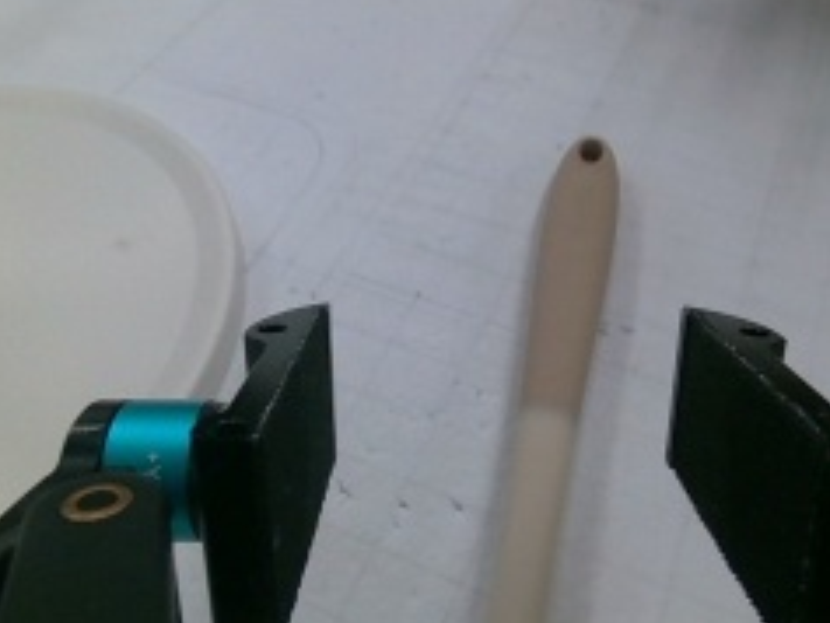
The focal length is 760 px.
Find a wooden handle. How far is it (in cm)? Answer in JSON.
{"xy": [576, 232], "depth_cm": 24.1}
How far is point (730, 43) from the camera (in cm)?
32.8
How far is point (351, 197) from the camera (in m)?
0.271
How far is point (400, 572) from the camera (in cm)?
19.0
